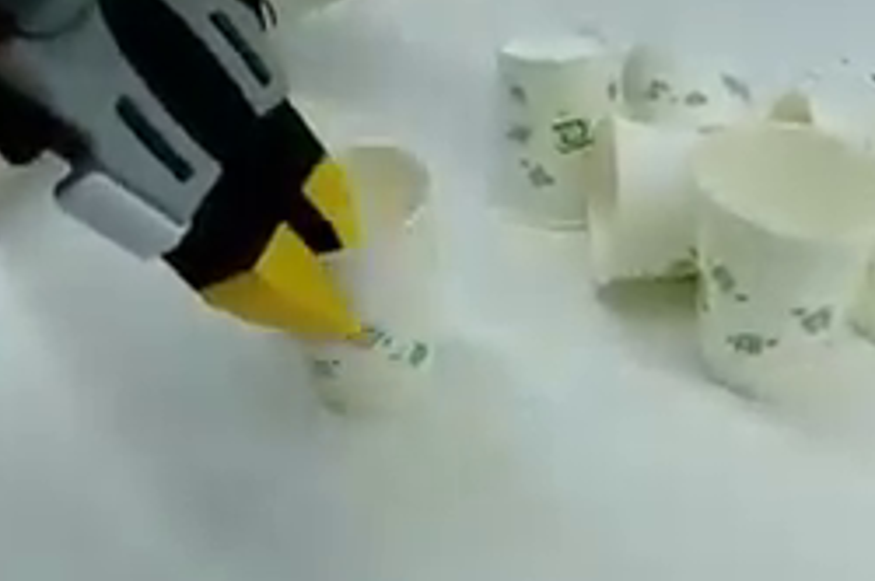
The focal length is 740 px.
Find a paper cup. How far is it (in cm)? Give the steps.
Position in the image: (369, 372)
Opposite edges: (369, 145), (369, 407)
Span in the image = 407 - 145 = 262 px
Actual span ≈ 9.7 cm
Distance = focal length × actual span / span in the image = 740 × 9.7 / 262 = 27.4 cm
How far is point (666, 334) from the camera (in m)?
0.292
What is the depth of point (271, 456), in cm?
26.9
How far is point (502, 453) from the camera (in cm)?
25.9
